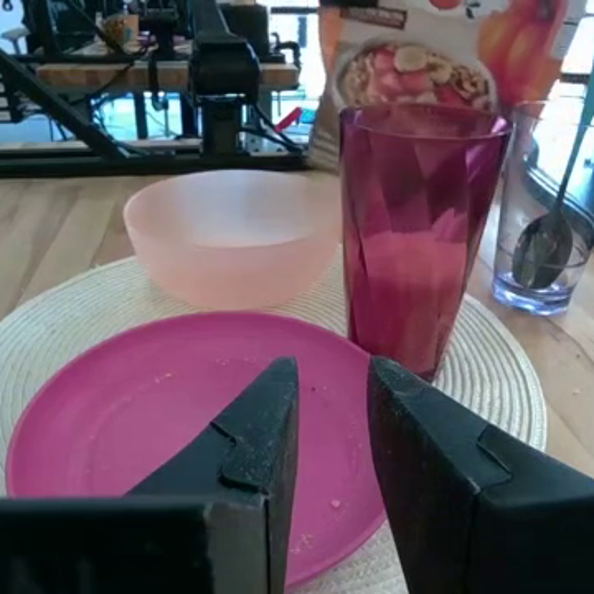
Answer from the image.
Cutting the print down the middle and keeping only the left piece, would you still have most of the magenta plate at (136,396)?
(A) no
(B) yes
B

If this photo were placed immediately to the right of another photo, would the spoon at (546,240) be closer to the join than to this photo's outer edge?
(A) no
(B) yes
A

